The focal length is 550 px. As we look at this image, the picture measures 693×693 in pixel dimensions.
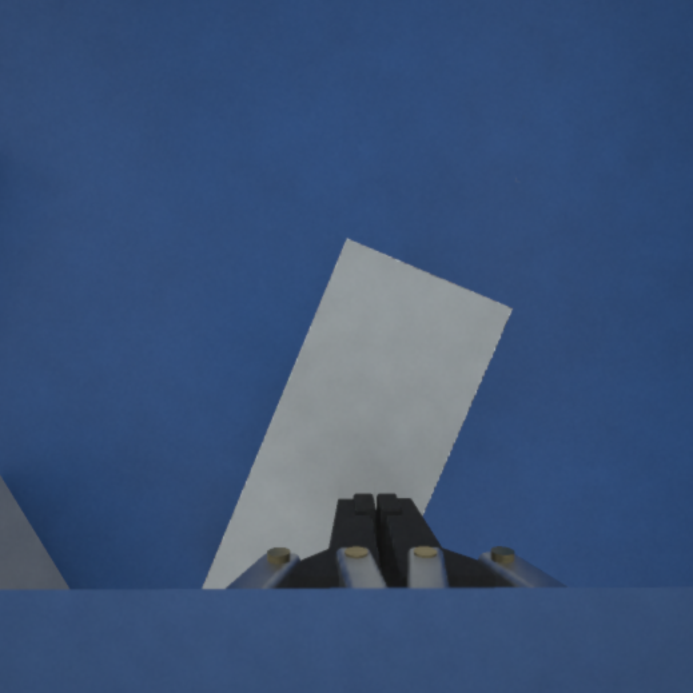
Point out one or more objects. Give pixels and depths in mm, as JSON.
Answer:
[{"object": "block", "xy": [363, 405], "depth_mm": 167}]

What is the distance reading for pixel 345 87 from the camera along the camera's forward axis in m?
0.193

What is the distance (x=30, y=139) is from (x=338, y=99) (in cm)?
10.9

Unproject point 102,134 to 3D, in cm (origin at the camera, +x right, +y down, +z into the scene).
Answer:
(-8.5, -7.4, 19.3)

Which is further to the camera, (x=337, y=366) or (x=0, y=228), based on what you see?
(x=0, y=228)

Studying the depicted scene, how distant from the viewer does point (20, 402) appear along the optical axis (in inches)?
7.78

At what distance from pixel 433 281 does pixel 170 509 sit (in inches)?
4.93

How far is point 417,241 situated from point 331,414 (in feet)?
0.236

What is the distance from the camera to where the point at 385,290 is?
0.165 m

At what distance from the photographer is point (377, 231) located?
197 millimetres

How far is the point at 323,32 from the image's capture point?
0.192 meters

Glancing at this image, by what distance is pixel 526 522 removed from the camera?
204mm

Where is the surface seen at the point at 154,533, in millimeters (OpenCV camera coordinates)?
(-70, 68, 201)

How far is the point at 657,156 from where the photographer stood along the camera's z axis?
0.197 m

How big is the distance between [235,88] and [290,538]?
152 mm

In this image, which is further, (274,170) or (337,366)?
(274,170)

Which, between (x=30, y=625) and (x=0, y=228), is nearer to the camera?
(x=30, y=625)

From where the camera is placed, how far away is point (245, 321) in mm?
198
